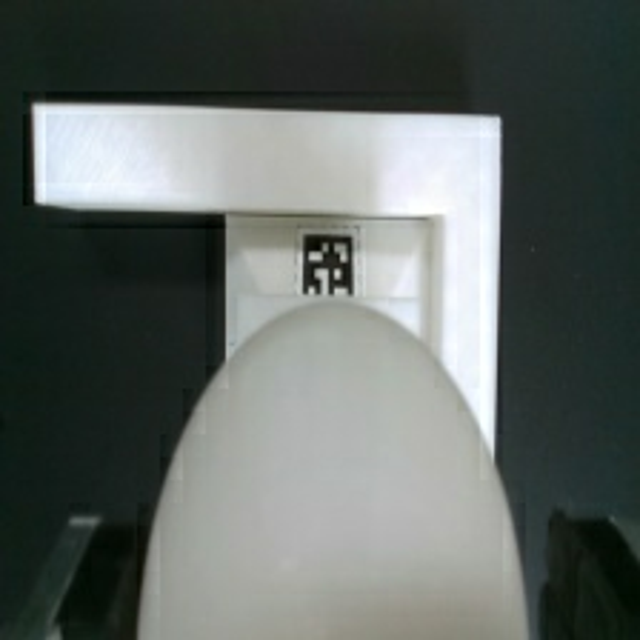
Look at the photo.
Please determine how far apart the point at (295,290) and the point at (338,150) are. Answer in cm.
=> 3.7cm
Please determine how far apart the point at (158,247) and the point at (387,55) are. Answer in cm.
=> 10.9cm
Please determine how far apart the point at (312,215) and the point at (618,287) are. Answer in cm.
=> 13.3cm
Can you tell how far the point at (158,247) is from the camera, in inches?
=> 7.7in
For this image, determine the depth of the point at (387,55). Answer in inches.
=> 7.5in
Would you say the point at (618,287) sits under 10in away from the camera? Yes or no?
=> yes
